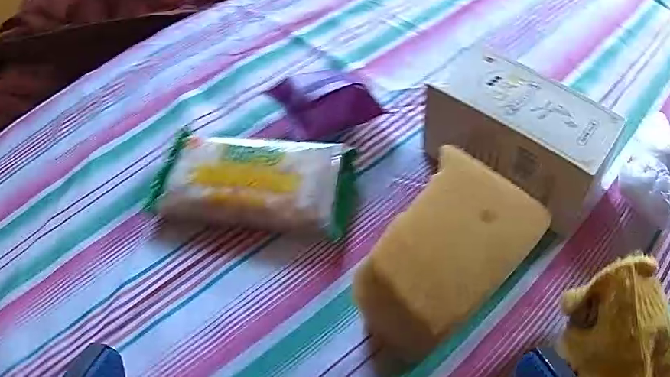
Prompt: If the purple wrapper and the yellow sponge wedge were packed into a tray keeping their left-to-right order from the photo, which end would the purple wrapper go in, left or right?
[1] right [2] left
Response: 2

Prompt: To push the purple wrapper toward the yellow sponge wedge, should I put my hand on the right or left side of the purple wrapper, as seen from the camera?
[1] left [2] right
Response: 1

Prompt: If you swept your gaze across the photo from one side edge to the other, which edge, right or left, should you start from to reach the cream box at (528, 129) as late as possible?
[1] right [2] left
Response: 2

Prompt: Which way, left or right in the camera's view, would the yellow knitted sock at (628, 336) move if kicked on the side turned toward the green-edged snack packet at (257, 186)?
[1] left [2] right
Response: 2

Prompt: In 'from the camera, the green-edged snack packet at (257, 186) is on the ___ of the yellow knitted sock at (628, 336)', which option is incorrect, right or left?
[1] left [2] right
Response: 2

